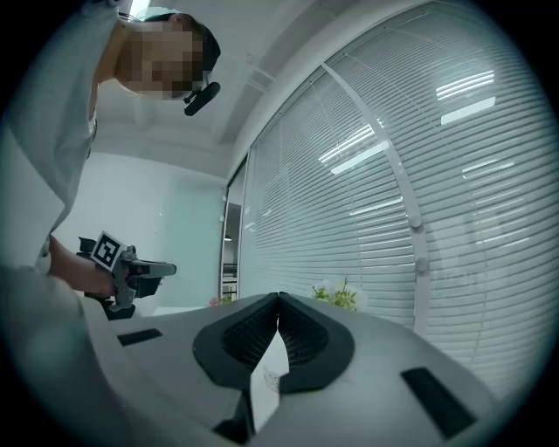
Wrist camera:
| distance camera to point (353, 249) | 0.4 m. |
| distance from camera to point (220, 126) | 2.0 m. |
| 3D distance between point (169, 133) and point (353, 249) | 3.2 m. |
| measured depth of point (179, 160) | 1.8 m. |
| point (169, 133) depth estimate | 1.7 m. |
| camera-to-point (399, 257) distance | 0.3 m. |
